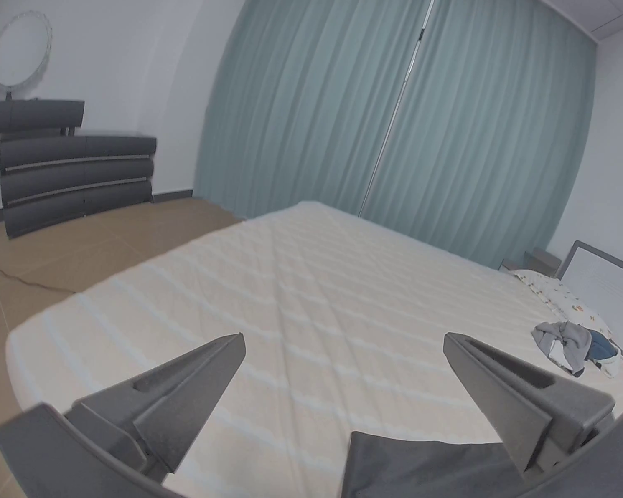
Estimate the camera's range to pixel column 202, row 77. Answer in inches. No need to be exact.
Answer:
About 58 inches from the camera.
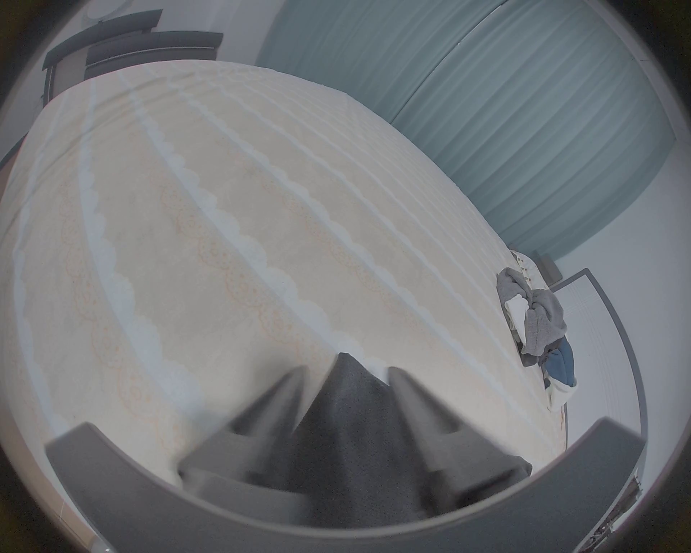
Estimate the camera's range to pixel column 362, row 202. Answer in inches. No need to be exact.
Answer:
About 8 inches from the camera.
